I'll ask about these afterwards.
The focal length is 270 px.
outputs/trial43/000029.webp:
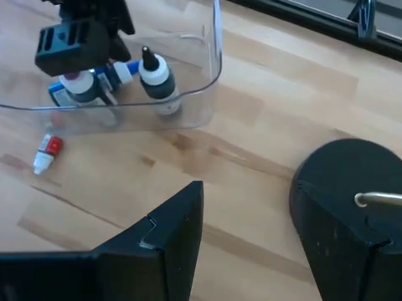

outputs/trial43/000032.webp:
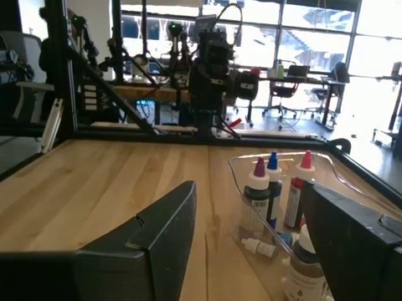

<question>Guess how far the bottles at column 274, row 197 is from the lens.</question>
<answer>373 millimeters</answer>
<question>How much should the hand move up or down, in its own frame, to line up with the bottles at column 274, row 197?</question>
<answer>Down 135 millimeters</answer>
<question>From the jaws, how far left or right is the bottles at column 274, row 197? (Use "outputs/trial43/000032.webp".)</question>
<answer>Right 50 millimeters</answer>
